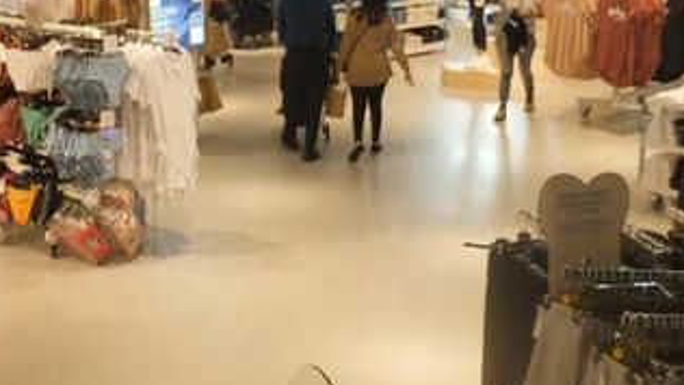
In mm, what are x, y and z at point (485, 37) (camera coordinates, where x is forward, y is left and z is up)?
(16985, -1830, 2001)

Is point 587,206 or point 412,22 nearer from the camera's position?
point 587,206

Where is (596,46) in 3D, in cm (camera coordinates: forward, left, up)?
(1199, -226, 132)

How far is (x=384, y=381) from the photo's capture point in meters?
6.22

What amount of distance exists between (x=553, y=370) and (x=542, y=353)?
0.08 metres

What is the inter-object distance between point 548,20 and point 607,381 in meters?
9.37

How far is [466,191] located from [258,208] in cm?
157

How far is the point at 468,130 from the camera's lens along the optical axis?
1185 cm

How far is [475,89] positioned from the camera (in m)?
14.0

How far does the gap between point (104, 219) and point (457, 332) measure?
2348mm

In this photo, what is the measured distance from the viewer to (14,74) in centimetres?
766

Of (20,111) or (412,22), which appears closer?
(20,111)

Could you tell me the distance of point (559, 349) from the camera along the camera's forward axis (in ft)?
11.5

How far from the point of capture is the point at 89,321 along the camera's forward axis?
691 centimetres

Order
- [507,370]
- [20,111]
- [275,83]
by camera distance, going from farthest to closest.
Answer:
[275,83] > [20,111] > [507,370]

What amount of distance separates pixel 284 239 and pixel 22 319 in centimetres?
213

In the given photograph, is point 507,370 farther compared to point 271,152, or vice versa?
point 271,152

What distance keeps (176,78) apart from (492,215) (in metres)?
2.56

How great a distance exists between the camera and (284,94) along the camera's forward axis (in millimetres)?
11259

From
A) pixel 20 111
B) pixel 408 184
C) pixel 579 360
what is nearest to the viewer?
pixel 579 360

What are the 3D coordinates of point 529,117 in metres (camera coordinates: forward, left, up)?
(12.54, -1.74, 0.71)

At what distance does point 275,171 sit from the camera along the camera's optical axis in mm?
10327

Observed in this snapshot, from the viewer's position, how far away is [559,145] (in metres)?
11.3
